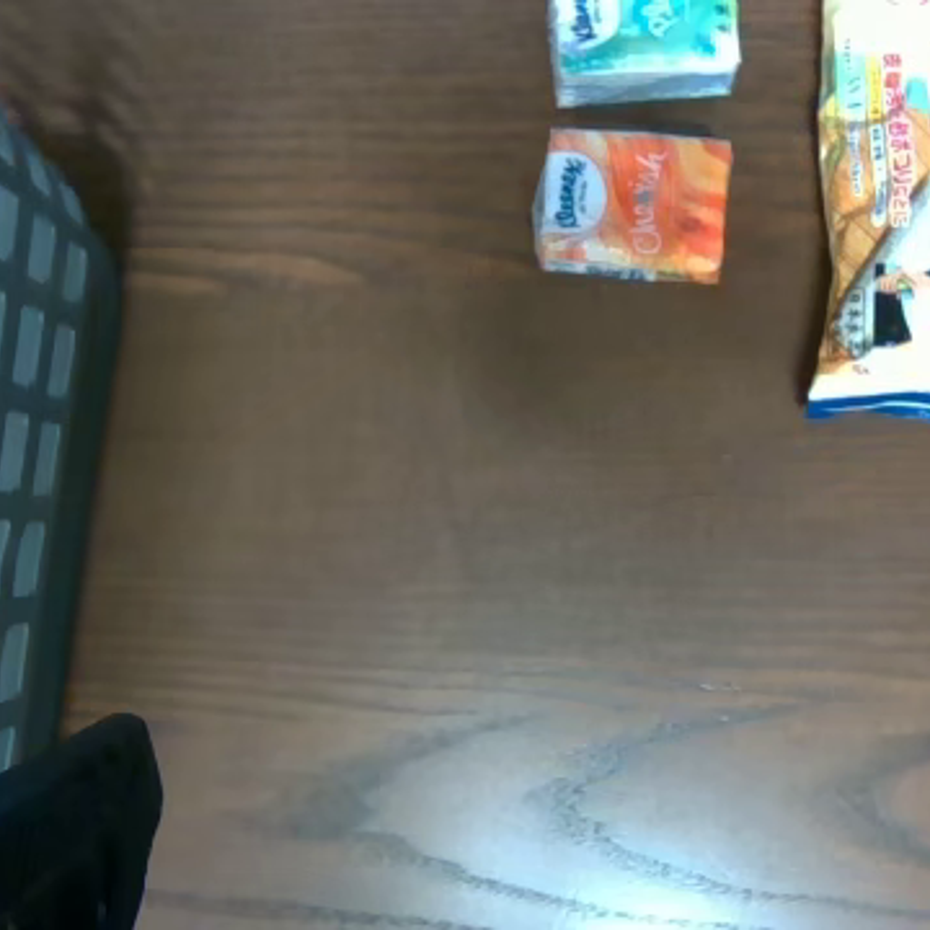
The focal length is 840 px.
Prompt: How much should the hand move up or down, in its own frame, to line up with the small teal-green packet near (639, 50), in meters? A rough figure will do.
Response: Up 0.07 metres.

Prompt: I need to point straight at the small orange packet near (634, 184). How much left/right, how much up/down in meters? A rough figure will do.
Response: Right 0.03 metres / up 0.03 metres.

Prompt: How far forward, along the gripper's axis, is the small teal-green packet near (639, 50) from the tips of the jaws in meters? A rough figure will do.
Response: 0.30 metres.

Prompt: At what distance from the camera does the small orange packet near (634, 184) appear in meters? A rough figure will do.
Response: 0.33 metres.

